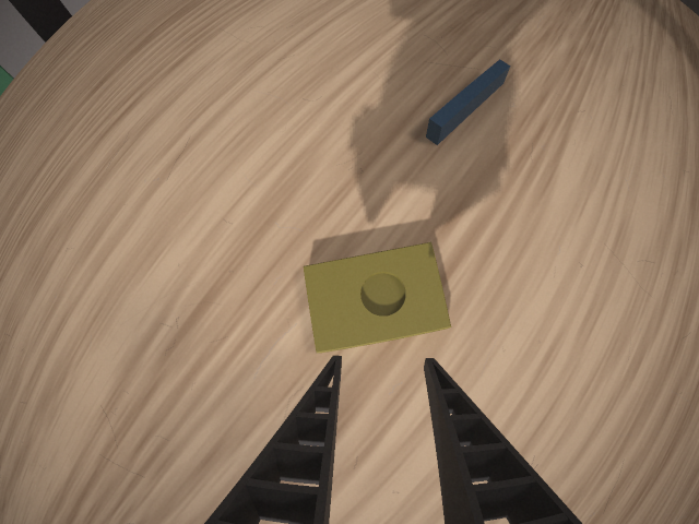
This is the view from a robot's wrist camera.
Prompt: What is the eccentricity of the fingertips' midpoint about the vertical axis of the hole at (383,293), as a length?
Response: 3 centimeters.

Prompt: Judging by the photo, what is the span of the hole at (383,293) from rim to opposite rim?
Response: 2 centimeters.

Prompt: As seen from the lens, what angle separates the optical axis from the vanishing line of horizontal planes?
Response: 74 degrees.

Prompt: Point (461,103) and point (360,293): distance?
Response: 12 centimeters.

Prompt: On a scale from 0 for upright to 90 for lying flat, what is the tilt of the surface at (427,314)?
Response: 90 degrees.

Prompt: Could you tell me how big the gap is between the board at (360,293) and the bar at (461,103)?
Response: 6 centimeters.

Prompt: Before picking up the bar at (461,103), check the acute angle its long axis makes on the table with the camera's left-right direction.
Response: 45 degrees.

